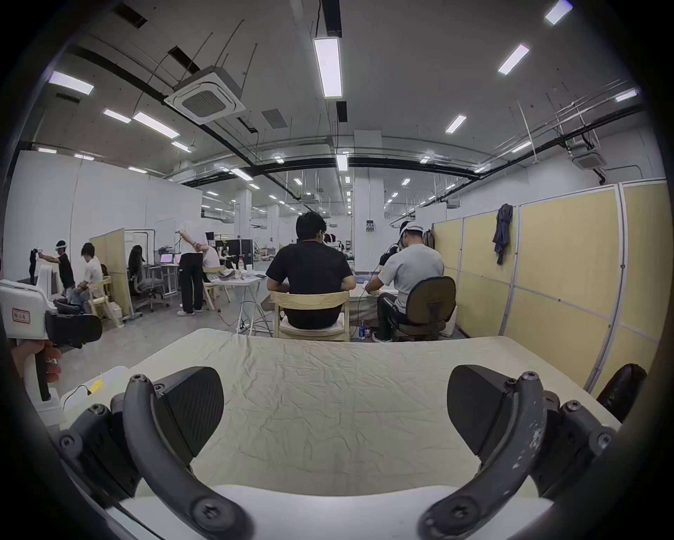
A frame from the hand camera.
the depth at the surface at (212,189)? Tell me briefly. In camera coordinates, the surface at (212,189) has a depth of 260.3 in.
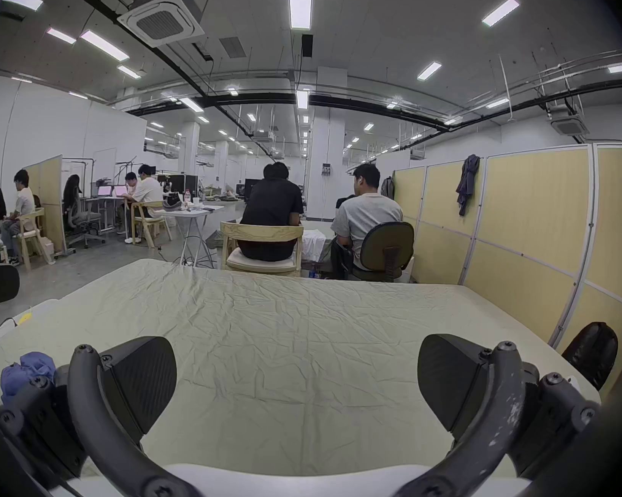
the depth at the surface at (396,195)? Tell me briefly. In camera coordinates, the surface at (396,195) has a depth of 118.0 in.
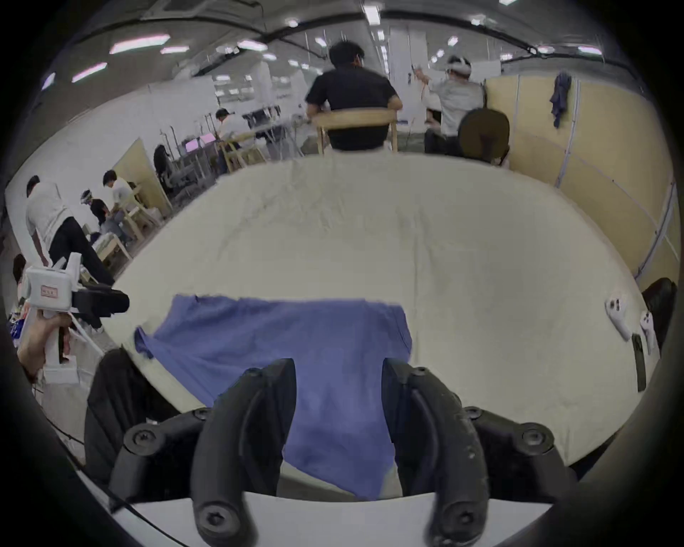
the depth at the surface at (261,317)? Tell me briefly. In camera coordinates, the surface at (261,317) has a depth of 11.9 in.
